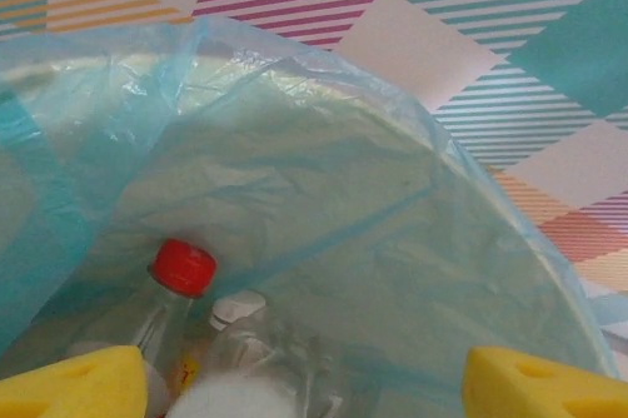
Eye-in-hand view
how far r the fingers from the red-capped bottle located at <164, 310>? ~6.8 inches
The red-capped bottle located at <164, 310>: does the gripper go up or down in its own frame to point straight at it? down
